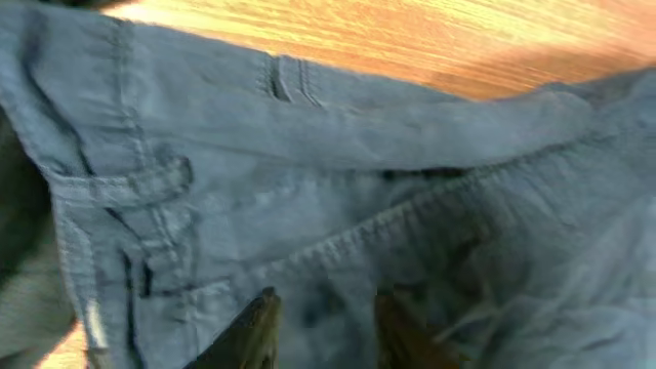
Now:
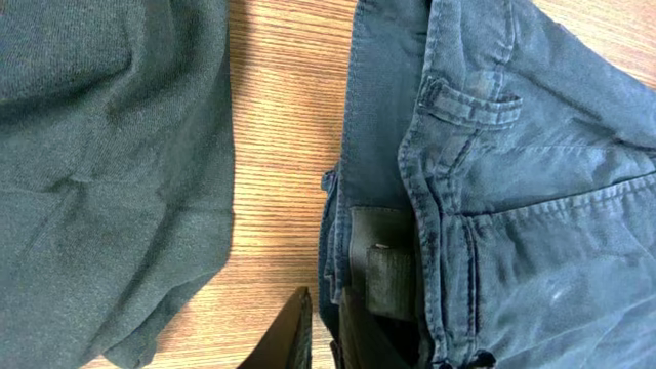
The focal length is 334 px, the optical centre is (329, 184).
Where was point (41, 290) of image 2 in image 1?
out of view
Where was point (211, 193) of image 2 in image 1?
[50, 253]
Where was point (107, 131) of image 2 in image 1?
out of view
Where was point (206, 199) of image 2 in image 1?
[43, 260]
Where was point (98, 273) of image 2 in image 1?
out of view
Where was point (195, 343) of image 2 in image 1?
out of view
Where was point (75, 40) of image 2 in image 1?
out of view
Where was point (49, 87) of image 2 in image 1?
out of view
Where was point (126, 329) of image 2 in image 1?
out of view
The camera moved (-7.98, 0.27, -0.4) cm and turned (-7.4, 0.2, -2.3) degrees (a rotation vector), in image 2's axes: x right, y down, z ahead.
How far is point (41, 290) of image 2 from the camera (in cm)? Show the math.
Match in image 1: out of view, so can't triangulate
Depth by eye ≈ 12.5 cm
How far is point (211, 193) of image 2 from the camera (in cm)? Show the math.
Match in image 1: (50, 253)
Lens distortion: small
Corrected for the turn = (50, 253) rotated by (7.4, -0.2, 2.3) degrees = (51, 198)
Shift in x = 51 - 211 = -160 px
Pixels from centre = 51 - 329 = -278 px
Depth = (focal length · move right - pixels from centre · move ahead) / shift = (334 · (-7.98) - (-278) · (-0.4)) / (-160) = (-2665.32 - 111.2) / (-160) = -2776.52 / (-160) = 17.4 cm
